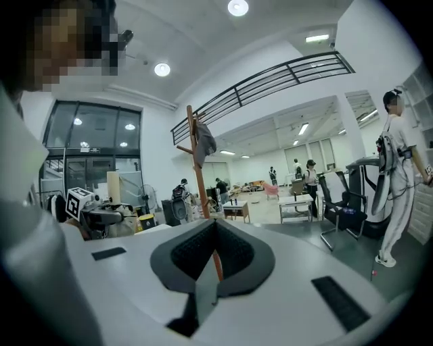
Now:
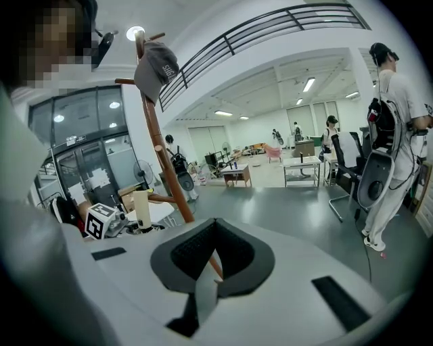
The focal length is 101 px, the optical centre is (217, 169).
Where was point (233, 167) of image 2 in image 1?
[233, 203]
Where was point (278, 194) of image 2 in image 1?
[275, 229]
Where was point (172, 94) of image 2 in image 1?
[186, 130]
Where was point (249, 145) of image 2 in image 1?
[249, 182]
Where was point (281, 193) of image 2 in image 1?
[277, 228]
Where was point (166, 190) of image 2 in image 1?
[165, 217]
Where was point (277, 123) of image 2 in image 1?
[275, 161]
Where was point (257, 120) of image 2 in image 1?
[257, 159]
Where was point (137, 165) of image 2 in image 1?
[142, 189]
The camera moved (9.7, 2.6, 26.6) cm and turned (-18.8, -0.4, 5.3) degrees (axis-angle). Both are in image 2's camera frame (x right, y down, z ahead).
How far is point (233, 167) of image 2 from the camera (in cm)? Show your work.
Same point in image 1: (233, 203)
Lens distortion: small
Without the rotation = (233, 203) rotated by (18.8, 0.4, -5.3) degrees = (234, 167)
Disparity in x = 234 - 233 = 1 px, too small to triangulate
Depth by eye ≈ 240.8 cm
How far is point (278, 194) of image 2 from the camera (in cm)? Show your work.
Same point in image 1: (275, 229)
Lens distortion: too large to triangulate
Depth by eye ≈ 169.9 cm
